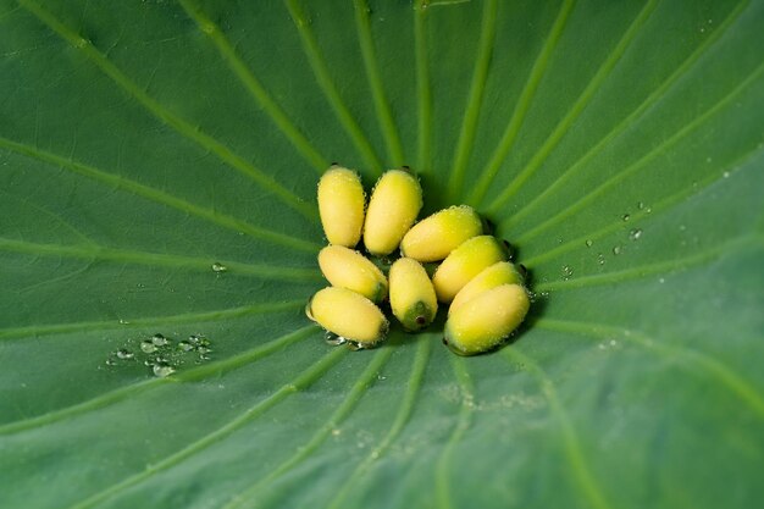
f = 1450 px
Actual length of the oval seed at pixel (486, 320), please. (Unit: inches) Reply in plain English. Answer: At its longest, the oval seed at pixel (486, 320) measures roughly 0.7 in.
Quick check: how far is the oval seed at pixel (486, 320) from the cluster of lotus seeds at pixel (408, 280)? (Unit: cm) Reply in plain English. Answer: From the oval seed at pixel (486, 320) to the cluster of lotus seeds at pixel (408, 280) it is 1.9 cm.
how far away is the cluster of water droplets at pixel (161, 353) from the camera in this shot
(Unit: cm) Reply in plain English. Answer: Seen from the camera, the cluster of water droplets at pixel (161, 353) lies at a depth of 26.9 cm.
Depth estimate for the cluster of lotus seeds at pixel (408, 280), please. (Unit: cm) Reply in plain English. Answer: Seen from the camera, the cluster of lotus seeds at pixel (408, 280) lies at a depth of 26.5 cm.
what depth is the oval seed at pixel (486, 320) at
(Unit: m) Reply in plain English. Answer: From the lens, the oval seed at pixel (486, 320) is about 0.254 m away.
